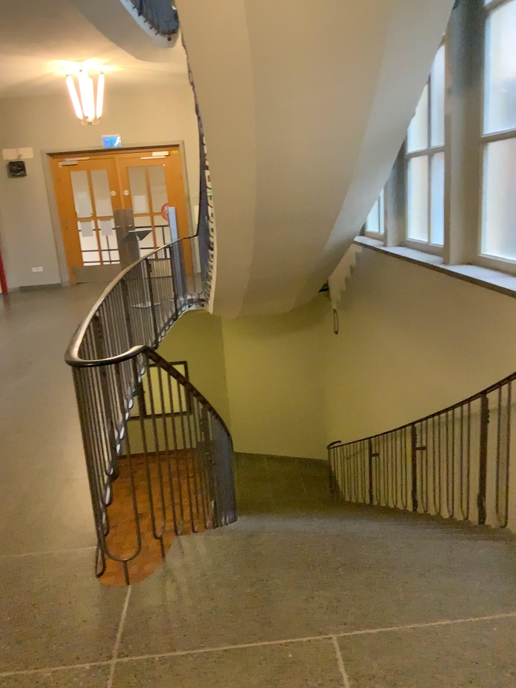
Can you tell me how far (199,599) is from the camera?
2.10m

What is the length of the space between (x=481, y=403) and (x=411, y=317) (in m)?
1.21

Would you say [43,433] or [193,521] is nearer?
[193,521]

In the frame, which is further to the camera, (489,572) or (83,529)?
(83,529)

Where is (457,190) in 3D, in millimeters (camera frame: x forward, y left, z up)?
(4266, -1497, 1090)

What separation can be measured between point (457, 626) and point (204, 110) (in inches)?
131

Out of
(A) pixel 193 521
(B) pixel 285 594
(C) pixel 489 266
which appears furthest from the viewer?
(C) pixel 489 266

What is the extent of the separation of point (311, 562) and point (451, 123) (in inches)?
132

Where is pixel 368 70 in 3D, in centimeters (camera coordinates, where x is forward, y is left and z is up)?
(347, -68, 162)

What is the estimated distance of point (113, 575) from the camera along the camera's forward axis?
2260mm

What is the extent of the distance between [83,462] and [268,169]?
2.59 meters

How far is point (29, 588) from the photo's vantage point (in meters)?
2.24

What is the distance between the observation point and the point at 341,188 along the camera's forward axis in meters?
4.79

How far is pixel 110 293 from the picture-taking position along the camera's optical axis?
3873 mm

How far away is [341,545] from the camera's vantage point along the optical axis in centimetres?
237

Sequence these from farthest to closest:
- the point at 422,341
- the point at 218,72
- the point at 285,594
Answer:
the point at 422,341
the point at 218,72
the point at 285,594

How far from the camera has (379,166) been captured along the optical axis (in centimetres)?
468

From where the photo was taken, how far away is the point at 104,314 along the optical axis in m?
3.73

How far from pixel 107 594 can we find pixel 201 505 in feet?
2.83

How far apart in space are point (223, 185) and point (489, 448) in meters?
2.75

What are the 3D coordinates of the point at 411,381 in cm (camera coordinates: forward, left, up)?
(496, -134, -39)

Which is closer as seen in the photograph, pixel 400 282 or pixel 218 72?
pixel 218 72

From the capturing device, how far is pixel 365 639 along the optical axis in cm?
186
